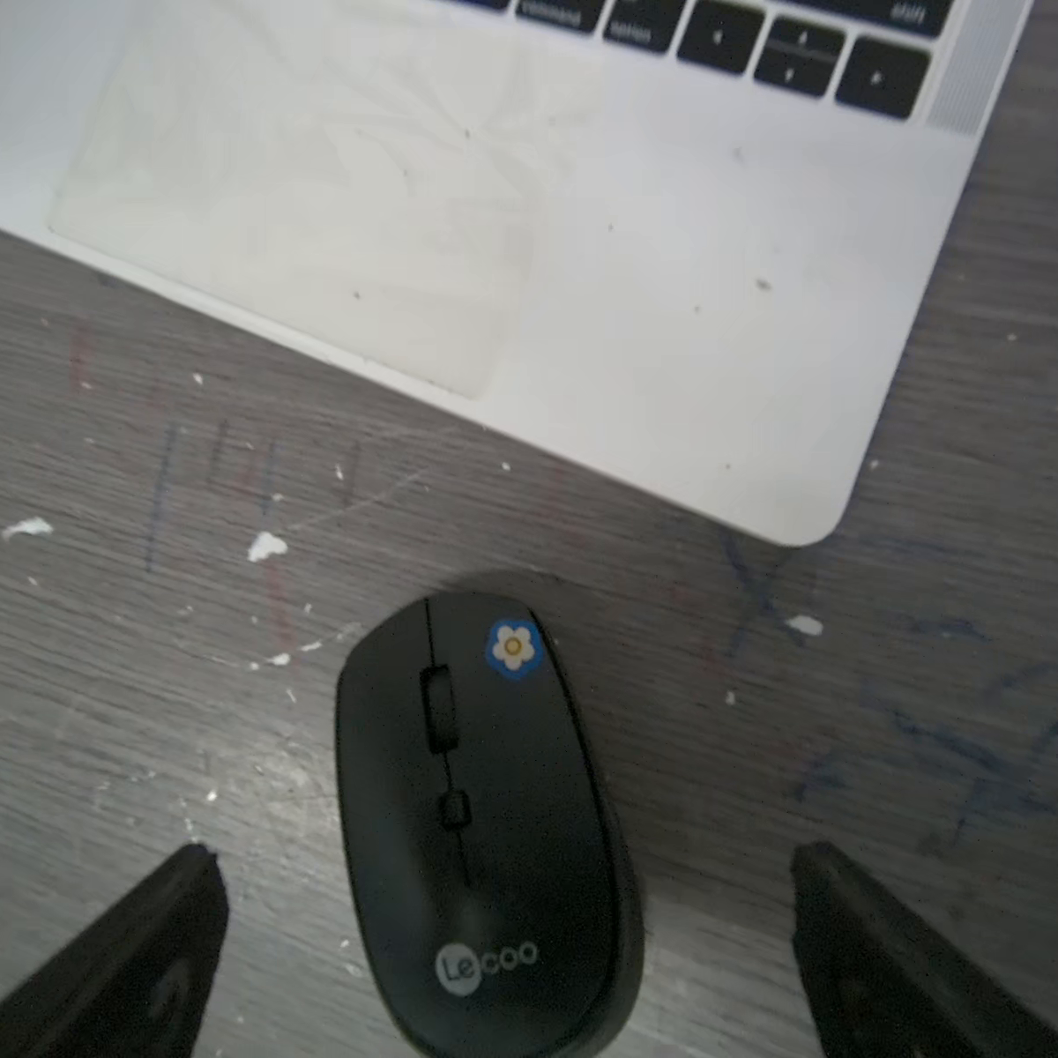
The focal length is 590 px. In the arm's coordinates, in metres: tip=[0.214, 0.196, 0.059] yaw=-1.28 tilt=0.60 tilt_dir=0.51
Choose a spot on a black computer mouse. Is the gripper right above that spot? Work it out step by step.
Black computer mouse: pixel (498, 905)
Where the gripper would land: (540, 817)
Error right in the picture: about -0.009 m
Error up in the picture: about -0.015 m
Picture right, in the arm's axes = (cos(yaw), sin(yaw)) = (cos(-1.28), sin(-1.28)) = (0.287, -0.958)
Picture up, in the arm's axes = (-sin(yaw), cos(yaw)) = (0.958, 0.287)
Move = error right * picture right + error up * picture up = -0.009 * (0.287, -0.958) + (-0.015) * (0.958, 0.287) = (-0.017, 0.004) m
Target = tip + move = (0.214, 0.196) + (-0.017, 0.004) = (0.197, 0.200) m
Distance to move = sqrt((-0.017)^2 + 0.004^2) = 0.017 m
Lined up (within 0.02 m)? 0.017 < 0.02, so yes
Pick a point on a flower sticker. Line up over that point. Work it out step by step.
Flower sticker: pixel (516, 641)
Where the gripper would land: (540, 817)
Error right in the picture: about -0.006 m
Error up in the picture: about 0.033 m
Picture right, in the arm's axes = (cos(yaw), sin(yaw)) = (cos(-1.28), sin(-1.28)) = (0.287, -0.958)
Picture up, in the arm's axes = (-sin(yaw), cos(yaw)) = (0.958, 0.287)
Move = error right * picture right + error up * picture up = -0.006 * (0.287, -0.958) + 0.033 * (0.958, 0.287) = (0.030, 0.015) m
Target = tip + move = (0.214, 0.196) + (0.030, 0.015) = (0.244, 0.211) m
Distance to move = sqrt(0.030^2 + 0.015^2) = 0.034 m
Already lined up (within 0.02 m)? 0.034 >= 0.02, so no
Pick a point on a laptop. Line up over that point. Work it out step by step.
Laptop: pixel (598, 218)
Where the gripper would land: (540, 817)
Error right in the picture: about 0.012 m
Error up in the picture: about 0.129 m
Picture right, in the arm's axes = (cos(yaw), sin(yaw)) = (cos(-1.28), sin(-1.28)) = (0.287, -0.958)
Picture up, in the arm's axes = (-sin(yaw), cos(yaw)) = (0.958, 0.287)
Move = error right * picture right + error up * picture up = 0.012 * (0.287, -0.958) + 0.129 * (0.958, 0.287) = (0.127, 0.026) m
Target = tip + move = (0.214, 0.196) + (0.127, 0.026) = (0.341, 0.222) m
Distance to move = sqrt(0.127^2 + 0.026^2) = 0.130 m
Already lined up (within 0.02 m)? 0.130 >= 0.02, so no
